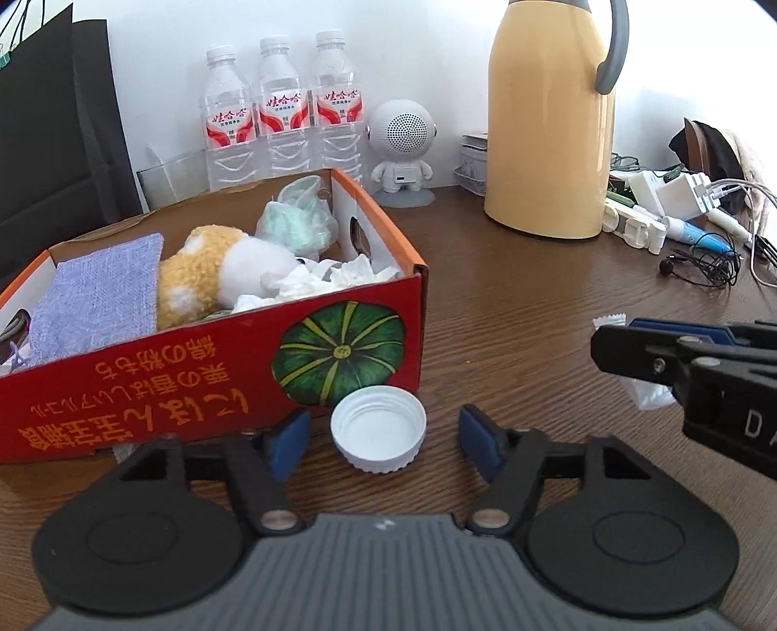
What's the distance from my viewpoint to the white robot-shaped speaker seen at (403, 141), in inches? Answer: about 15.1in
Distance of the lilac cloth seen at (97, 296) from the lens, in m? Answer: about 0.178m
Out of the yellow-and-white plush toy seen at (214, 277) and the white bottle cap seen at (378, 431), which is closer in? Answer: the white bottle cap
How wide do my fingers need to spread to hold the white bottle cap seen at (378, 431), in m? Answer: about 0.041m
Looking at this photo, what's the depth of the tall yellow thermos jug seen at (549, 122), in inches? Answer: about 10.9in
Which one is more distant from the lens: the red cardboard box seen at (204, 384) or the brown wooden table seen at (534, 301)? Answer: the brown wooden table
